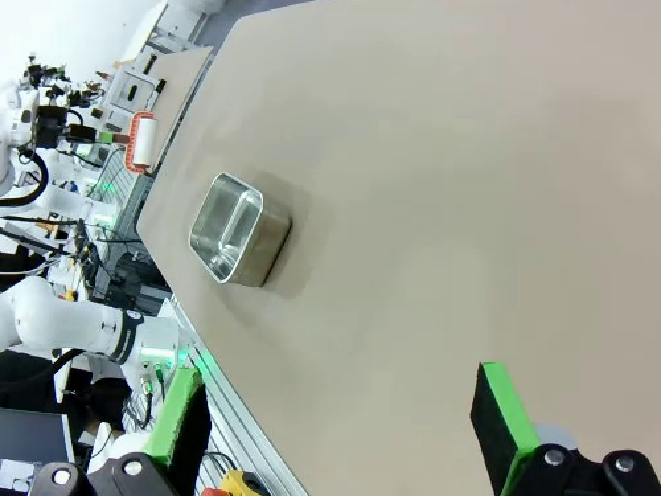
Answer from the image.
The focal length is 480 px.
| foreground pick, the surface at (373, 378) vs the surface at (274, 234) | The surface at (373, 378) |
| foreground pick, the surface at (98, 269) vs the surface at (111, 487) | The surface at (111, 487) |
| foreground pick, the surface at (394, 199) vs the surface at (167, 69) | The surface at (394, 199) |
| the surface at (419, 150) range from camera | 49.3 cm |
